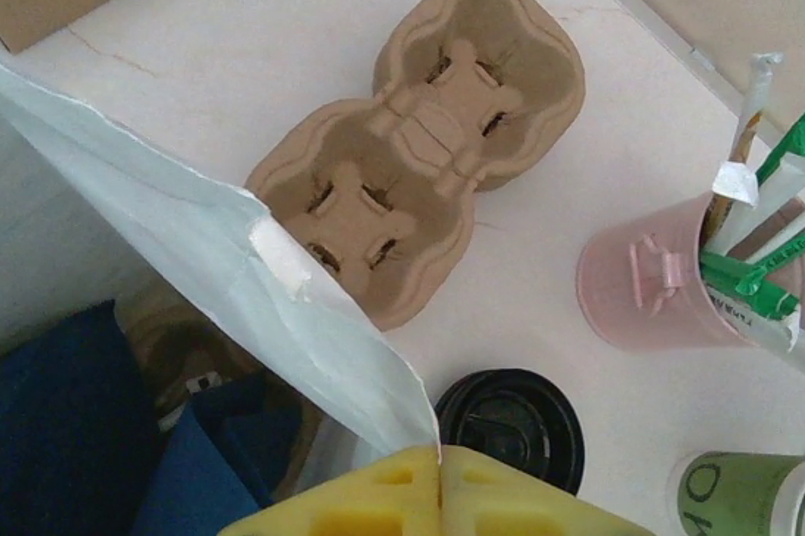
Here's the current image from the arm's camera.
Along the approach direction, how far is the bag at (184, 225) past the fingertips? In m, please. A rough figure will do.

0.03 m

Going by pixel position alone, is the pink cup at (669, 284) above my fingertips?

yes

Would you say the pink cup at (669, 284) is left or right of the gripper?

right

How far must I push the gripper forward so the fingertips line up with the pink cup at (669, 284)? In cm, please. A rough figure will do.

20 cm

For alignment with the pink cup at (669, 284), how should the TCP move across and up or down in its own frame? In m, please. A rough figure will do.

right by 0.12 m and down by 0.07 m

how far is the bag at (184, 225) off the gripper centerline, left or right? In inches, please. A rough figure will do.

left by 2 in

